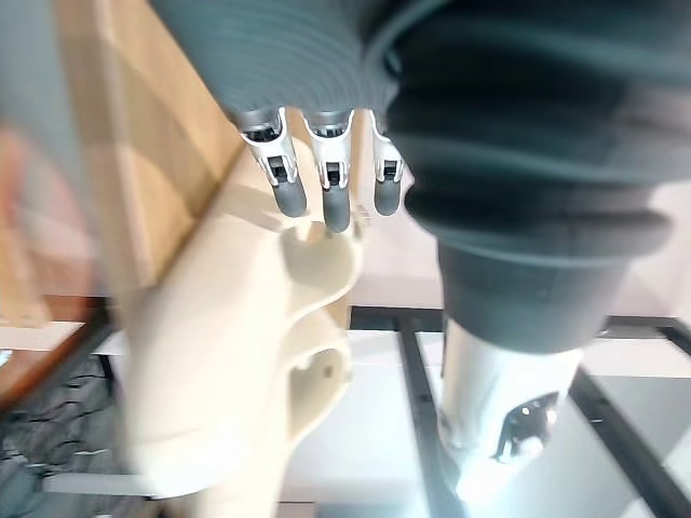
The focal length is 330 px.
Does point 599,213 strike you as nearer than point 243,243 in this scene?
Yes

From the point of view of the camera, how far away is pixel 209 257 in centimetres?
11.6

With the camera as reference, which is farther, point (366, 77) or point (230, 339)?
point (230, 339)

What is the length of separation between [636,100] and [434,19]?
3.0cm

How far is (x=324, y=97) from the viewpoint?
0.066 metres

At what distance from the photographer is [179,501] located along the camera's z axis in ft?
0.358

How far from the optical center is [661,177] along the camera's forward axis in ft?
0.160

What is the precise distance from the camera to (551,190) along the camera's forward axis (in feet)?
0.165

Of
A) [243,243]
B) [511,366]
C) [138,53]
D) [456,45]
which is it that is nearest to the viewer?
[456,45]

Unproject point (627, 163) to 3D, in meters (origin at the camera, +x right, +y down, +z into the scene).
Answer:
(0.039, -0.015, 0.047)

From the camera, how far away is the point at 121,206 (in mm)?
93

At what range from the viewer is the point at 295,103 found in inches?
2.72

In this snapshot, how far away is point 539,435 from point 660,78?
0.072 m

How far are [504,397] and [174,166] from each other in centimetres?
12.1

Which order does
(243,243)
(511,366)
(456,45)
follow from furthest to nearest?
(243,243) → (511,366) → (456,45)

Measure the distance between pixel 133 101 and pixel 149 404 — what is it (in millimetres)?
82

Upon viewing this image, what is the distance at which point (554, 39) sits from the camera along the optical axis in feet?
0.134

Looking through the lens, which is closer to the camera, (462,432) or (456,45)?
(456,45)

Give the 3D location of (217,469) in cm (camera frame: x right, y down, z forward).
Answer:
(-4.0, 5.9, 9.4)

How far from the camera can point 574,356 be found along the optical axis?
0.218 ft

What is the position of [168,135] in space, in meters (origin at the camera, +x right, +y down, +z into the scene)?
(-0.062, -0.044, 0.107)

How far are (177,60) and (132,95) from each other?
2.7 cm
